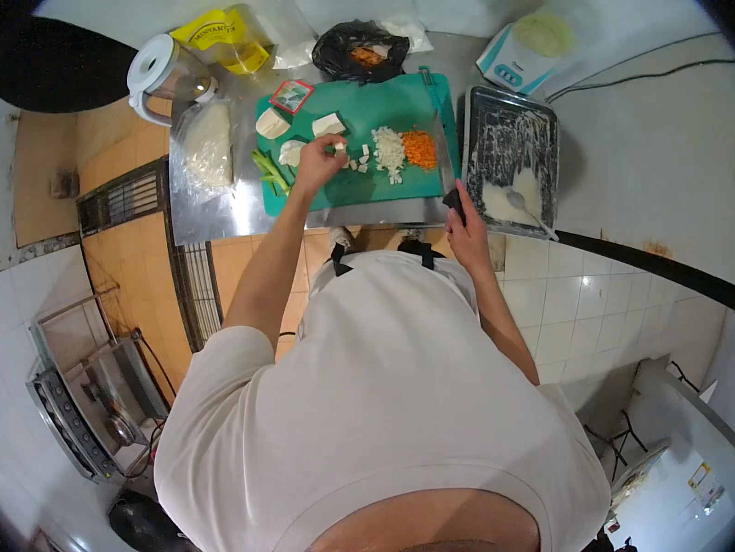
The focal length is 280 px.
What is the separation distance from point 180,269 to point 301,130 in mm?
1526

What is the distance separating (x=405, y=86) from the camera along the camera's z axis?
53.5 cm

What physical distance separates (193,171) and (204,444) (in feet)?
2.197

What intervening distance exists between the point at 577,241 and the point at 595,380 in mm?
1879

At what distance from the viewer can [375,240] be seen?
1.509 metres

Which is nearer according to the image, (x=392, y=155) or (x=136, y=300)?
(x=392, y=155)

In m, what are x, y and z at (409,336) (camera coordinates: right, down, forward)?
(0.041, 0.059, 0.273)

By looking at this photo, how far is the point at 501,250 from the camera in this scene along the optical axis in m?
1.476

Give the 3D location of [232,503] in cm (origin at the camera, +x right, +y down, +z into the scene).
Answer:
(-9.2, 15.1, 12.8)

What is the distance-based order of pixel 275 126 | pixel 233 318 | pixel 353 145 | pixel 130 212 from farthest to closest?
pixel 130 212, pixel 353 145, pixel 275 126, pixel 233 318

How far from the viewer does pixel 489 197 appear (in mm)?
611

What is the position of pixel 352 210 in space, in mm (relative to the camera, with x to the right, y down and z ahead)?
(-73, -326, 1389)

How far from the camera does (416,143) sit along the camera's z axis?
0.559 m

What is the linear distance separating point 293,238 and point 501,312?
371 millimetres

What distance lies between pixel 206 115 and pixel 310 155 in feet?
1.184

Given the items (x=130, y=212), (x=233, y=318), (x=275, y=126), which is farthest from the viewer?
(x=130, y=212)

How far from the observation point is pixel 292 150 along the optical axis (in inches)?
21.44

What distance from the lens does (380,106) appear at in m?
0.548

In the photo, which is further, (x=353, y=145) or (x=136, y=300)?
(x=136, y=300)

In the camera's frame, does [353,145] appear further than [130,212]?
No

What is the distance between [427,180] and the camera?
23.38 inches

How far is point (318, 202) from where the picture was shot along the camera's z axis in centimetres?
61.2

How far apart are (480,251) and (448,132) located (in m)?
0.302
